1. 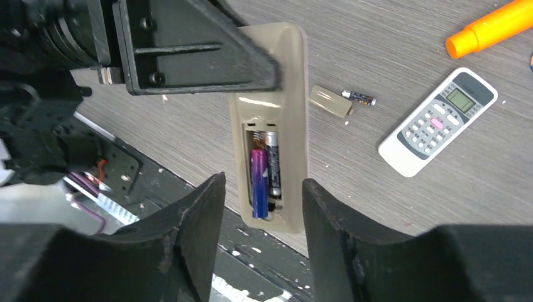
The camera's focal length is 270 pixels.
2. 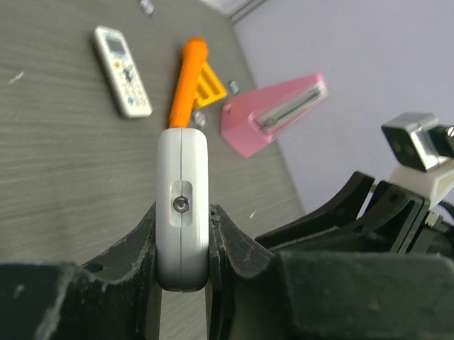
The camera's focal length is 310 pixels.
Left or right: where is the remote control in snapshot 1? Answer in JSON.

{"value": "right"}

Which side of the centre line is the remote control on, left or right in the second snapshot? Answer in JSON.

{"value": "left"}

